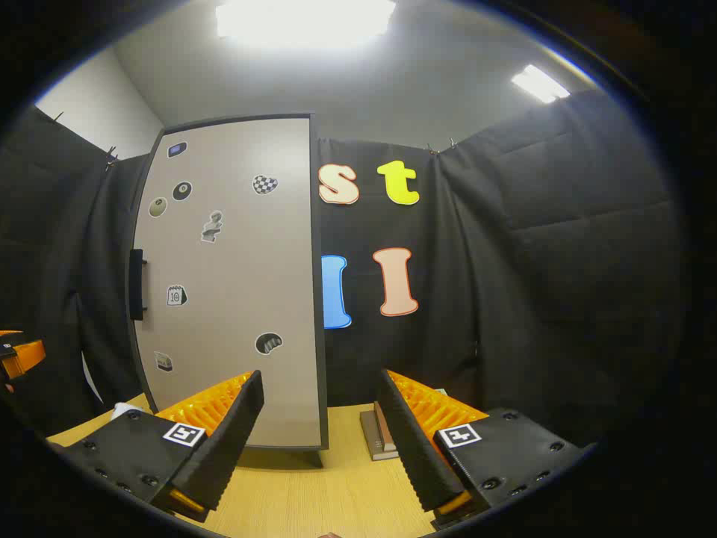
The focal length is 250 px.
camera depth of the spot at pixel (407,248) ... 1003 mm
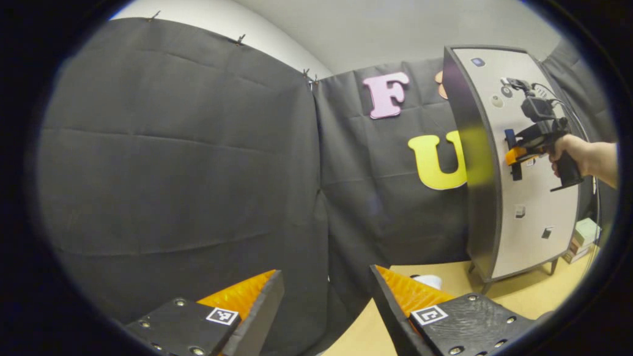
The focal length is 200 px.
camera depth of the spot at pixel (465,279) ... 565 mm
